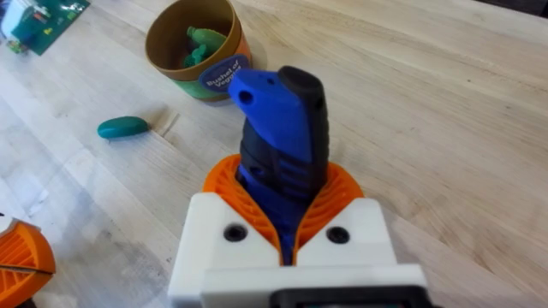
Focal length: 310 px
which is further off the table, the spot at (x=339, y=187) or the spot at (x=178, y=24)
spot at (x=339, y=187)

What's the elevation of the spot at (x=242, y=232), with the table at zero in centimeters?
27.6

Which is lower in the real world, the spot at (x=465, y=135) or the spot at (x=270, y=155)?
spot at (x=465, y=135)

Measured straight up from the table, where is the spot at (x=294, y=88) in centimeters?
28.8

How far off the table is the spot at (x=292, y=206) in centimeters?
25.2

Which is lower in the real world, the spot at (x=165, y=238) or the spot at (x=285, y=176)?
spot at (x=165, y=238)

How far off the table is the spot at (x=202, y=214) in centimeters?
27.9

